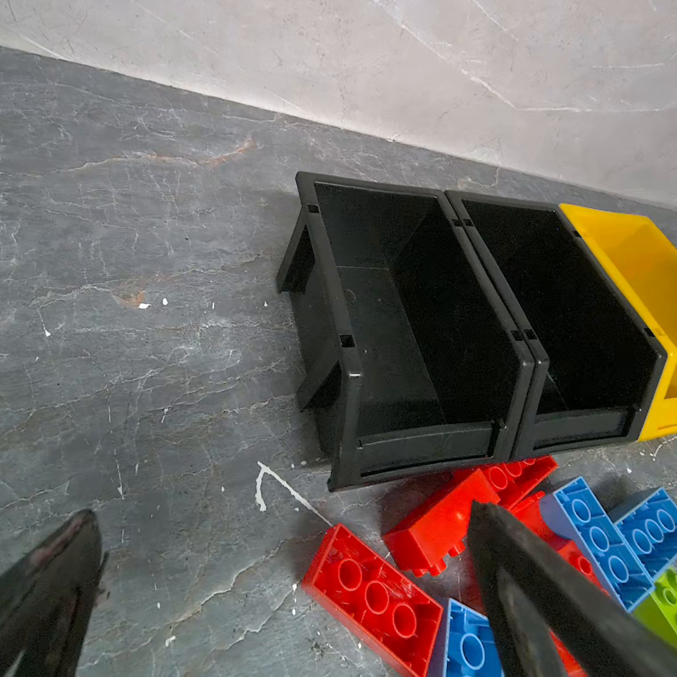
Q1. Suppose the gripper slides to the right. Is it moving toward the lime green brick at (672, 614)? Format: JSON
A1. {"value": true}

Q2. To end up at the red lego at (390, 614), should the lime green brick at (672, 614) be nudged left or right? Format: JSON
A2. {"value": "left"}

